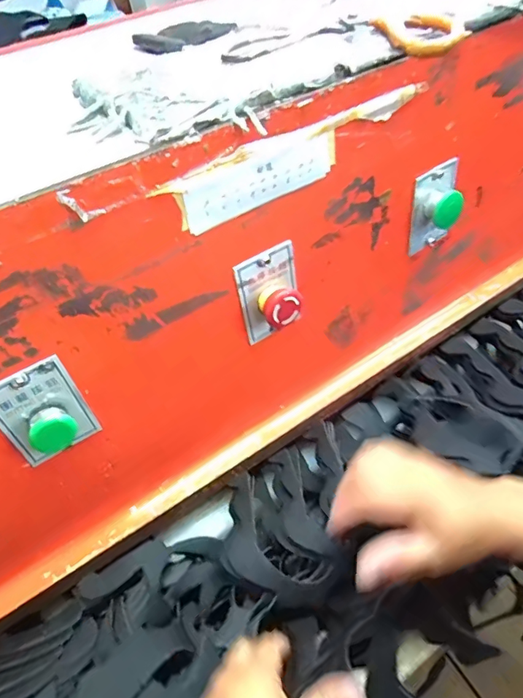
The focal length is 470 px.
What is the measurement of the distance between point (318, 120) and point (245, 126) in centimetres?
6.9

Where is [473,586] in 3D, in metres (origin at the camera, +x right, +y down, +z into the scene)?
(0.183, 0.205, 0.408)

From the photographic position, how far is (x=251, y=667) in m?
0.345

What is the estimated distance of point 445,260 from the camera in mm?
573

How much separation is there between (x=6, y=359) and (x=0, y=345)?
1.3 cm

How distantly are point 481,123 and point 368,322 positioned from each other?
0.231 m

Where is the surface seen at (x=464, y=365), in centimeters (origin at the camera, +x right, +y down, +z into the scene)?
(26.1, 2.2, 60.8)

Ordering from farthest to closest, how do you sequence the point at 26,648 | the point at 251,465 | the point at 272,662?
1. the point at 251,465
2. the point at 26,648
3. the point at 272,662

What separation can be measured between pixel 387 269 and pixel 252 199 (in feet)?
0.698

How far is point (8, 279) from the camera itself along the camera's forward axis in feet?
0.982

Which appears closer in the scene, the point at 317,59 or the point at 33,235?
the point at 33,235

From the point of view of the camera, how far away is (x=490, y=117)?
1.573 feet

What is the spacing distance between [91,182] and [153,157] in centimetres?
4.3

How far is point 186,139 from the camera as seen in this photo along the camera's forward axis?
31.7cm

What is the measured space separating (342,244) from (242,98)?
179 millimetres

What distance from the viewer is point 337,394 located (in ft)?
1.839

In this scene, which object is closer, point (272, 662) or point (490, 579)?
point (272, 662)

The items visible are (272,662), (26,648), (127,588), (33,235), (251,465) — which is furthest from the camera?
(251,465)

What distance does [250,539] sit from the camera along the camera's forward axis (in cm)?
44.3

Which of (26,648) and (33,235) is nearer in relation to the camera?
(33,235)

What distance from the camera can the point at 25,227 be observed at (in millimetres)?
288

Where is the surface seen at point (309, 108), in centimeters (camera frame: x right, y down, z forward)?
(3.6, -18.0, 35.4)

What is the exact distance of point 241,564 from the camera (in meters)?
0.437
